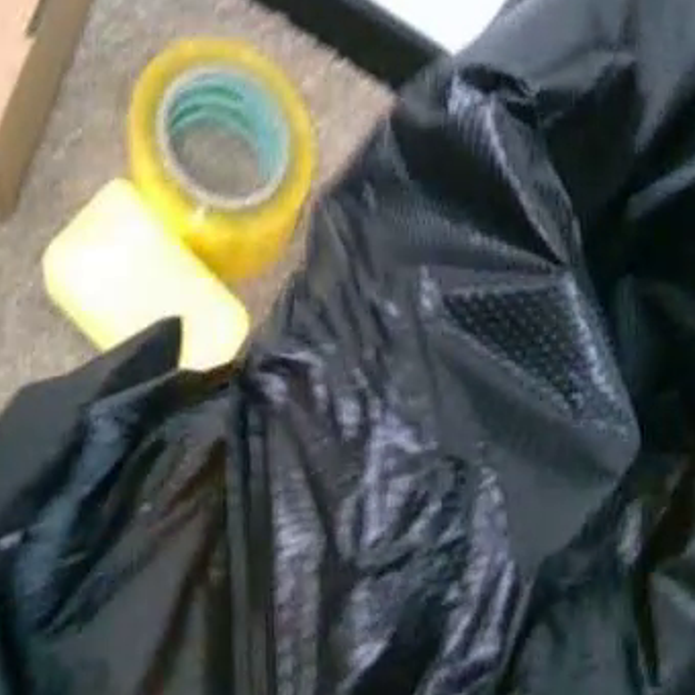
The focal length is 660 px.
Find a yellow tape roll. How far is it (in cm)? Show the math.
Pixel: (242, 232)
Edges: (159, 215), (290, 84)
Span in the image = sqrt((290 - 159)**2 + (215 - 84)**2) = 185 px
Real span ~ 12.0 cm
Depth = focal length * real span / span in the image = 660 * 12.0 / 185 = 42.8 cm
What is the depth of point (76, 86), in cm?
46.2
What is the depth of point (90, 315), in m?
0.397
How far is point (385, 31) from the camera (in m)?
0.520
